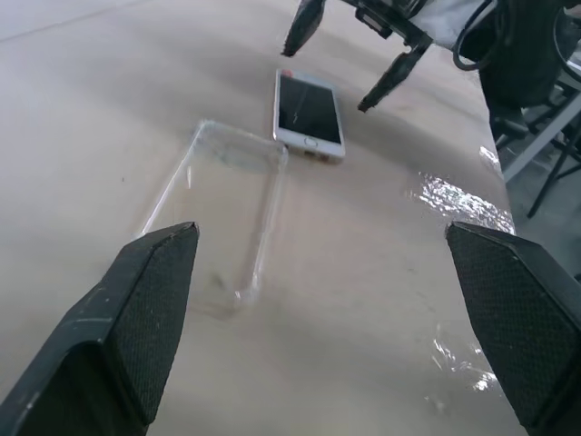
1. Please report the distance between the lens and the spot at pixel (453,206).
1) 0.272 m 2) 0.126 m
1
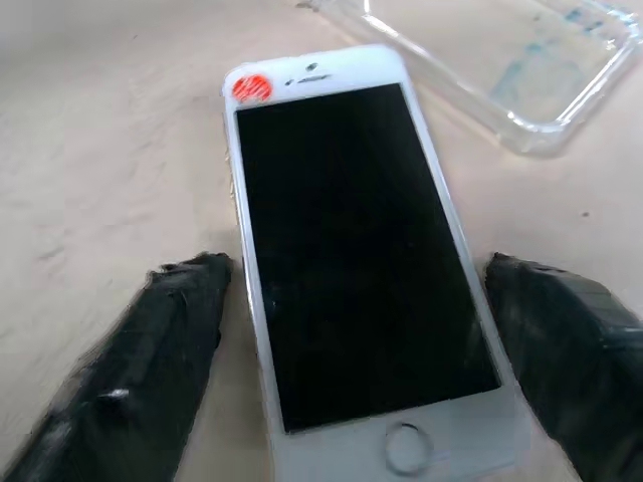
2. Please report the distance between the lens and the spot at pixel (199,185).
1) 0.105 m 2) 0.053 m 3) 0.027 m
1
